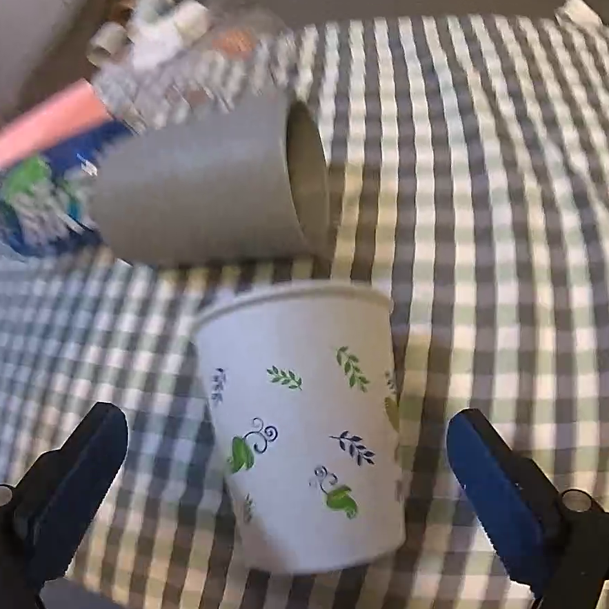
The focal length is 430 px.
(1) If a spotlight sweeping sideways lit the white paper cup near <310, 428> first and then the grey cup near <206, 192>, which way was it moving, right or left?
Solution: left
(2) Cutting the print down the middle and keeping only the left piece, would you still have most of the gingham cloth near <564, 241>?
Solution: no
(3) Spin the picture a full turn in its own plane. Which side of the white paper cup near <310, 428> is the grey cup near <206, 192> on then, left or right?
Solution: left
